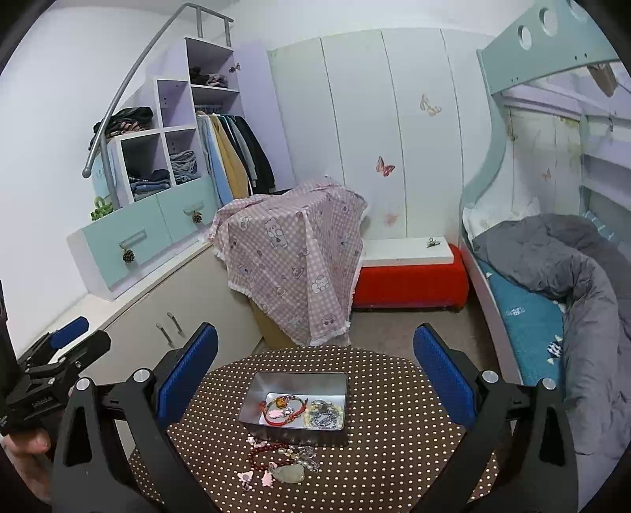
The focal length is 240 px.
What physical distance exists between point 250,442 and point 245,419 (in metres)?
0.050

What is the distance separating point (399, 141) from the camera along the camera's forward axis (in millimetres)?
1322

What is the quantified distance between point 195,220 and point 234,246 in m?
0.233

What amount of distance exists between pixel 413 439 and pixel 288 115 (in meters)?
1.713

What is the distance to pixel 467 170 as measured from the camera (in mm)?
1252

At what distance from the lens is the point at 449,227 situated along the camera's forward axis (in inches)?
57.42

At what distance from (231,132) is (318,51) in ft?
2.613

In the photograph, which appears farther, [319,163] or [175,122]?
[319,163]

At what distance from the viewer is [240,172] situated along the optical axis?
124.5 centimetres

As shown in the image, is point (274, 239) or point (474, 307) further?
point (474, 307)

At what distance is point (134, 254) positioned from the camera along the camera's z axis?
0.757m

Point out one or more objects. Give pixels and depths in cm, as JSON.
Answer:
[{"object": "brown polka-dot round table", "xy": [394, 426], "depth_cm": 27.2}, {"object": "rectangular silver metal tin", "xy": [300, 383], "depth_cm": 33.7}]

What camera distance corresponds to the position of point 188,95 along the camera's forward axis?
0.956m

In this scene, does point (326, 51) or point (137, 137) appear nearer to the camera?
point (137, 137)

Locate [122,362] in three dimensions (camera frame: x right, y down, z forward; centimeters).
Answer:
(-64.3, 35.4, 57.2)

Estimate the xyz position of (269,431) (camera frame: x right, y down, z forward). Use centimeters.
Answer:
(-6.0, 23.2, 26.0)

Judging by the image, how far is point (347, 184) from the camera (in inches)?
61.01

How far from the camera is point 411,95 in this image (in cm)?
115.8
